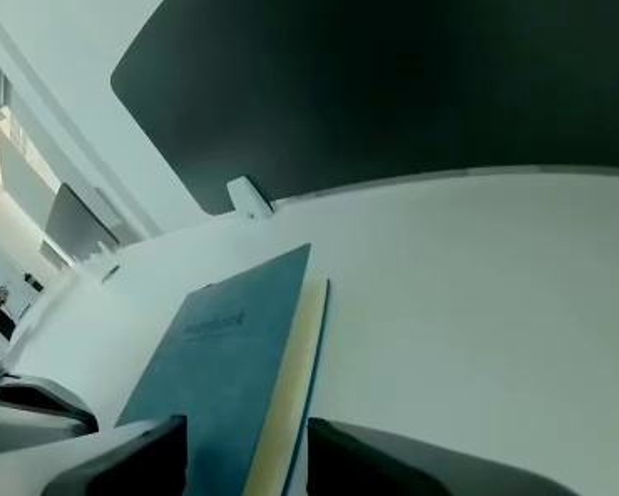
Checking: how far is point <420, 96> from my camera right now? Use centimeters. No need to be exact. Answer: Seen from the camera, point <420, 96> lies at a depth of 18cm.
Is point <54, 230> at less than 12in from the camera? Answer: No
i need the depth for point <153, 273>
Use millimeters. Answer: The estimated depth of point <153, 273> from the camera is 344mm.
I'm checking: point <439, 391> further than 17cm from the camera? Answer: No
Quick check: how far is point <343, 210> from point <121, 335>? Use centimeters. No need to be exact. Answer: In the real scene, point <343, 210> and point <121, 335> are separated by 30cm, point to point.
